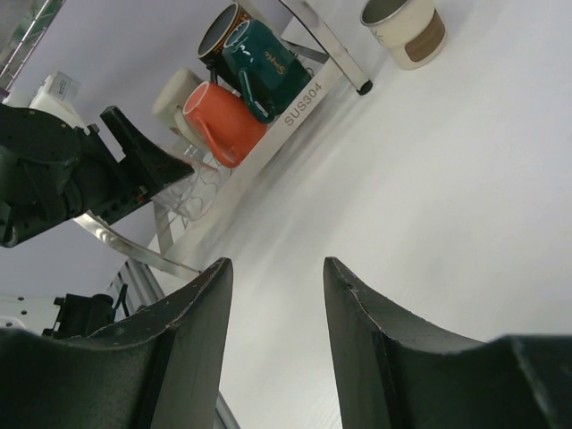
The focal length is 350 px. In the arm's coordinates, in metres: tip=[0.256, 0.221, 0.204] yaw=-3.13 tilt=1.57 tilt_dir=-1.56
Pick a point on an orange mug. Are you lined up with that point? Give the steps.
Orange mug: pixel (217, 113)
Going straight down, the gripper lands at: (446, 367)
Offset right in the image ≈ -0.161 m
Offset up in the image ≈ 0.330 m
Image right, in the arm's axes = (cos(yaw), sin(yaw)) = (cos(-3.13), sin(-3.13)) = (-1.000, -0.012)
Image up, in the arm's axes = (-sin(yaw), cos(yaw)) = (0.012, -1.000)
Move = offset right × image right + offset up × image up = -0.161 × (-1.000, -0.012) + 0.330 × (0.012, -1.000) = (0.165, -0.328) m
New position = tip + move = (0.256, 0.221) + (0.165, -0.328) = (0.421, -0.107) m
Distance to move = √(0.165² + (-0.328)²) = 0.367 m
Lined up (within 0.02 m)? 0.367 ≥ 0.02, so no
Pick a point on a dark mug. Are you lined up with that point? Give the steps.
Dark mug: pixel (271, 75)
Going straight down, the gripper lands at: (446, 367)
Offset right in the image ≈ -0.081 m
Offset up in the image ≈ 0.360 m
Image right, in the arm's axes = (cos(yaw), sin(yaw)) = (cos(-3.13), sin(-3.13)) = (-1.000, -0.012)
Image up, in the arm's axes = (-sin(yaw), cos(yaw)) = (0.012, -1.000)
Move = offset right × image right + offset up × image up = -0.081 × (-1.000, -0.012) + 0.360 × (0.012, -1.000) = (0.085, -0.359) m
New position = tip + move = (0.256, 0.221) + (0.085, -0.359) = (0.341, -0.138) m
Distance to move = √(0.085² + (-0.359)²) = 0.369 m
Lined up (within 0.02 m)? 0.369 ≥ 0.02, so no
